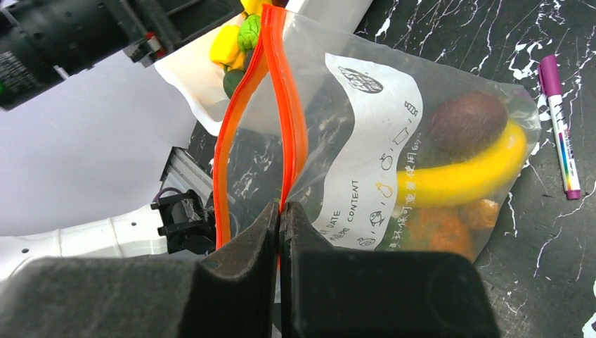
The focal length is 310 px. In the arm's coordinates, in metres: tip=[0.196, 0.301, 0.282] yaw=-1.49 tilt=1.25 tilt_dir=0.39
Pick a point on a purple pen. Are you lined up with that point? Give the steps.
Purple pen: pixel (547, 67)
Going straight down, the gripper lands at: (441, 230)
Error right in the image ≈ 0.122 m
Error up in the image ≈ 0.152 m
Image right, in the arm's axes = (cos(yaw), sin(yaw)) = (cos(-1.49), sin(-1.49)) = (0.081, -0.997)
Image up, in the arm's axes = (-sin(yaw), cos(yaw)) = (0.997, 0.081)
Move = error right × image right + error up × image up = 0.122 × (0.081, -0.997) + 0.152 × (0.997, 0.081) = (0.161, -0.109) m
New position = tip + move = (0.196, 0.301) + (0.161, -0.109) = (0.357, 0.192) m
Length of the move = √(0.161² + (-0.109)²) = 0.194 m
Lined up (within 0.02 m)? 0.194 ≥ 0.02, so no
